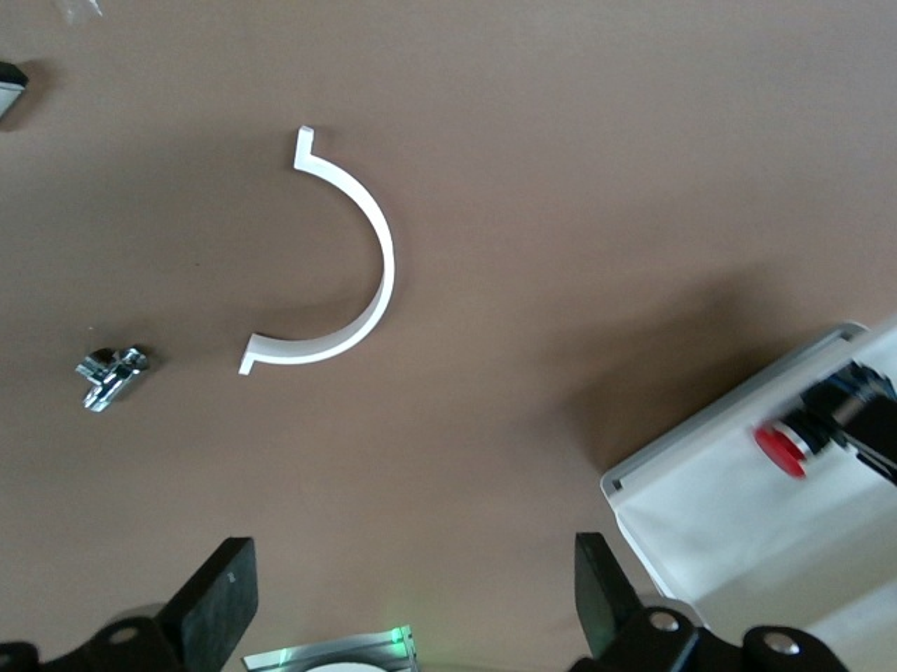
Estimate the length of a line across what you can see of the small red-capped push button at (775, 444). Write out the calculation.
Real size ≈ 5.2 cm
Edges: (758, 427), (805, 474)
Size in pixels = √((805 − 758)² + (474 − 427)²) = 66 px
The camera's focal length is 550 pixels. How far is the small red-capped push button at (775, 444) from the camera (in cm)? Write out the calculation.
Depth = focal length × real size ÷ size in pixels = 550 × 5.2 ÷ 66 = 43.3 cm
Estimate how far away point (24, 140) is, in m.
0.353
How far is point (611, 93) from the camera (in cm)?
38.7
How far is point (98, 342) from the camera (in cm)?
42.3
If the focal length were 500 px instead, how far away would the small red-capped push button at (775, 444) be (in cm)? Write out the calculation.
Depth = focal length × real size ÷ size in pixels = 500 × 5.2 ÷ 66 = 39.4 cm
